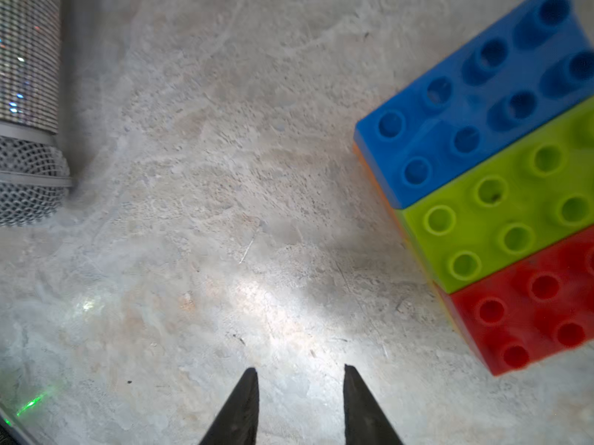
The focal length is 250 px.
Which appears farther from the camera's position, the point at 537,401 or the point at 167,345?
the point at 167,345

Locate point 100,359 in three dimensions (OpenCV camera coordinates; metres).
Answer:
(-0.139, 0.090, 0.172)

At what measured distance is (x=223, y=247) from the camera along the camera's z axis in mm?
149

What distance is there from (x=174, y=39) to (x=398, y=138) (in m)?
0.140

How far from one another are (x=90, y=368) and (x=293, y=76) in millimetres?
228

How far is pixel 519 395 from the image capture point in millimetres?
123

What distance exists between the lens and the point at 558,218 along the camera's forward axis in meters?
0.072

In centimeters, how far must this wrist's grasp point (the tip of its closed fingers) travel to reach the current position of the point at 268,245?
6.9

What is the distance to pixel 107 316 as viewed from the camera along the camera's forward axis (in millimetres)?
169

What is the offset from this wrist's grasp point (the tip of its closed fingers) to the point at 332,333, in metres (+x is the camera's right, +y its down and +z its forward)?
(0.019, 0.004, 0.048)

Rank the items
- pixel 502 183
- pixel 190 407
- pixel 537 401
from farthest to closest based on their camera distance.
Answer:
1. pixel 190 407
2. pixel 537 401
3. pixel 502 183

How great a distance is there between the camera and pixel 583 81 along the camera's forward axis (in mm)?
70

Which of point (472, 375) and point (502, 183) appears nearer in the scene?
point (502, 183)

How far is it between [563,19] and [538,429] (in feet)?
0.545

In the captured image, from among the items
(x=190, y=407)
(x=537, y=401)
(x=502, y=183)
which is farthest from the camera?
(x=190, y=407)

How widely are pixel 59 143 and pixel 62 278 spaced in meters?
0.086

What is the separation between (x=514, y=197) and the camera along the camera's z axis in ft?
0.249

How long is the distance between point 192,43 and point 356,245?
13.9 cm

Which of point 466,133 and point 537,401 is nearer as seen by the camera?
point 466,133

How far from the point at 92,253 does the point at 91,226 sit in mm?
17

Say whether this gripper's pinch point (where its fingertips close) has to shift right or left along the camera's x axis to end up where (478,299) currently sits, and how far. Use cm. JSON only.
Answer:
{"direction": "right", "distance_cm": 5.9}

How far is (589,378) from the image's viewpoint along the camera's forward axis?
117 millimetres

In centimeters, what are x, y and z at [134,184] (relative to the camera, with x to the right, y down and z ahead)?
(-10.2, -2.2, 15.8)

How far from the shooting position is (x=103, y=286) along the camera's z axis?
0.553ft

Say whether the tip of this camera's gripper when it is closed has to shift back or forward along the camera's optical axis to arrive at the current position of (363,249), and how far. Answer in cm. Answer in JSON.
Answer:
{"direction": "forward", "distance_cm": 4.1}

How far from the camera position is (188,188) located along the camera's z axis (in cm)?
15.1

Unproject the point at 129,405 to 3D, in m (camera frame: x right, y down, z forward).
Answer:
(-0.118, 0.121, 0.170)
